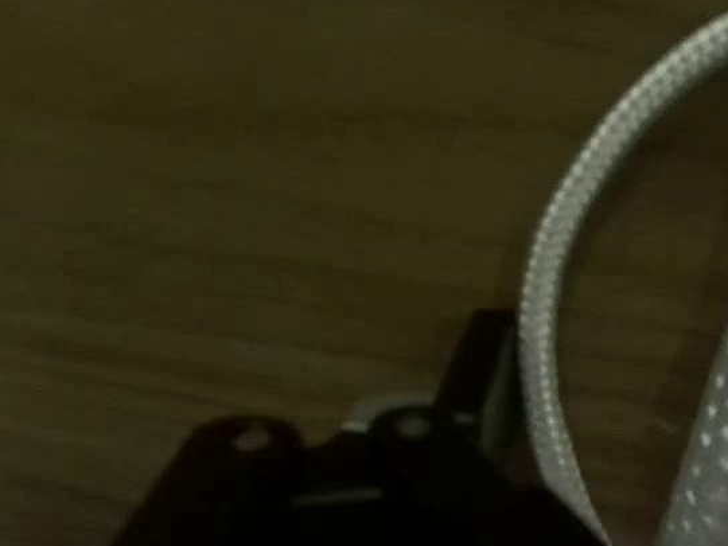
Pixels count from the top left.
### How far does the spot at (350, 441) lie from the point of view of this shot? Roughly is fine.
Roughly 12 centimetres

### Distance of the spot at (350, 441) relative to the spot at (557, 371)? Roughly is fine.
Roughly 6 centimetres

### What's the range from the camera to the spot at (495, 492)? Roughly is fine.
Roughly 10 centimetres

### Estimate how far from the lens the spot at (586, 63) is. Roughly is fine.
Roughly 15 centimetres

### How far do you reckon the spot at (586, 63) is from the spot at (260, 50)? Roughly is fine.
Roughly 5 centimetres

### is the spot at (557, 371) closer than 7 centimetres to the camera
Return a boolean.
False

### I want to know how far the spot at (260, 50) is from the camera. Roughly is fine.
Roughly 15 centimetres

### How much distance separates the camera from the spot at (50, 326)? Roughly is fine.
Roughly 18 centimetres

